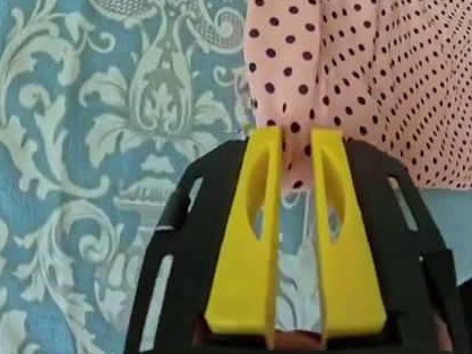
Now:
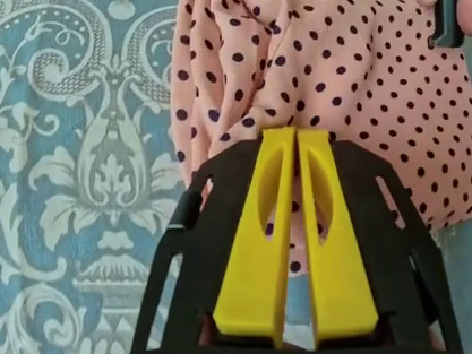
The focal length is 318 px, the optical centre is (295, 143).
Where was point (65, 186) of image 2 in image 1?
[115, 106]
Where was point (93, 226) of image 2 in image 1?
[139, 149]
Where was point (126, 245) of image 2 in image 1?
[167, 170]
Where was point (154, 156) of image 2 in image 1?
[200, 92]
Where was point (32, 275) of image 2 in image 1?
[72, 191]
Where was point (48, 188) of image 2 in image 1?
[98, 106]
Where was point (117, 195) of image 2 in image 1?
[164, 122]
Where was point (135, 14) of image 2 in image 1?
out of view
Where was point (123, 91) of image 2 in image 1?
[179, 24]
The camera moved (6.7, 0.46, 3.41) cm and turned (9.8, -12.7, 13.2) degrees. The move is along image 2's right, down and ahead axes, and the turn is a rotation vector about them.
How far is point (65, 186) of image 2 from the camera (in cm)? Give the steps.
In image 1: (115, 106)
Lens distortion: too large to triangulate
Depth by eye ≈ 15.3 cm
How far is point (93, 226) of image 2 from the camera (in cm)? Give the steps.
In image 1: (139, 149)
Lens distortion: too large to triangulate
Depth by eye ≈ 15.3 cm
